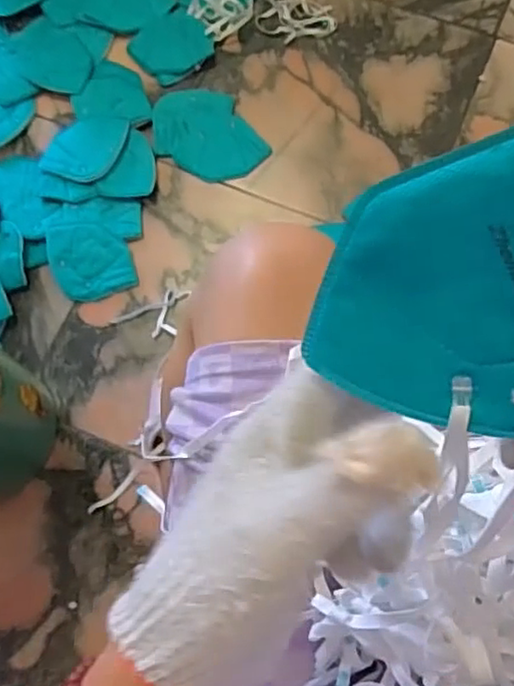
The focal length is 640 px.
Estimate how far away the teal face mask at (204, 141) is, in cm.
95.1
